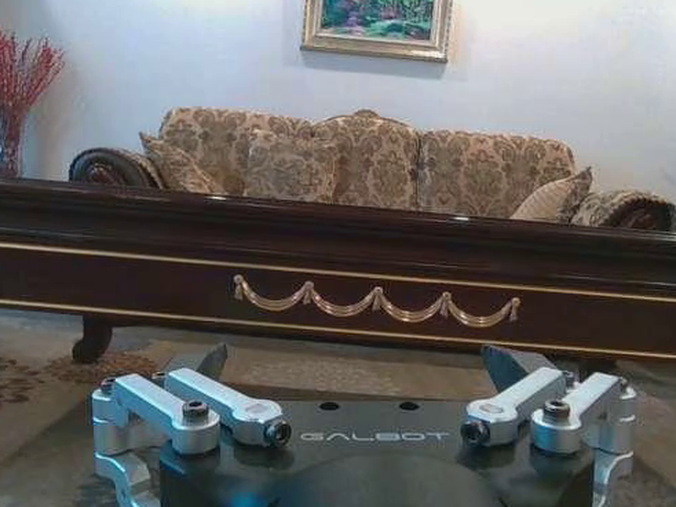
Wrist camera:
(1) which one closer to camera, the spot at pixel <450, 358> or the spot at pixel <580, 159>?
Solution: the spot at pixel <450, 358>
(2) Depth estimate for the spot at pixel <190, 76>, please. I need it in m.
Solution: 2.89 metres
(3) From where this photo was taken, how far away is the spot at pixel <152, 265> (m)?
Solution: 0.86 metres
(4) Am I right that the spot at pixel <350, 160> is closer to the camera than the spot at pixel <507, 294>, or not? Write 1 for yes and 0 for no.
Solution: 0
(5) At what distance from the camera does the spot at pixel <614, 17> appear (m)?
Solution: 2.91 metres
